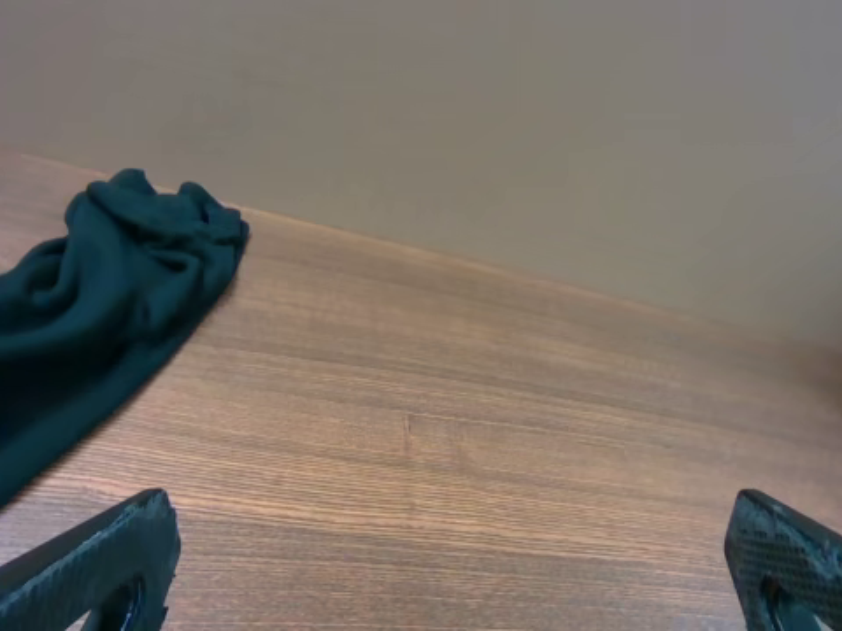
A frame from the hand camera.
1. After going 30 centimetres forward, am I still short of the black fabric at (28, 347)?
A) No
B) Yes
A
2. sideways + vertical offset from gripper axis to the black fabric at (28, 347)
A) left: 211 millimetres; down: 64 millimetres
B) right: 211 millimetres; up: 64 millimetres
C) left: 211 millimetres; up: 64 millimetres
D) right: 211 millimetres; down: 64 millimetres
A
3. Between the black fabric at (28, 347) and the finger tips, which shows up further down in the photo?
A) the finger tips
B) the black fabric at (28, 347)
A
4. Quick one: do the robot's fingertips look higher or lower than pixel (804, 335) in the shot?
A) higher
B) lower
B
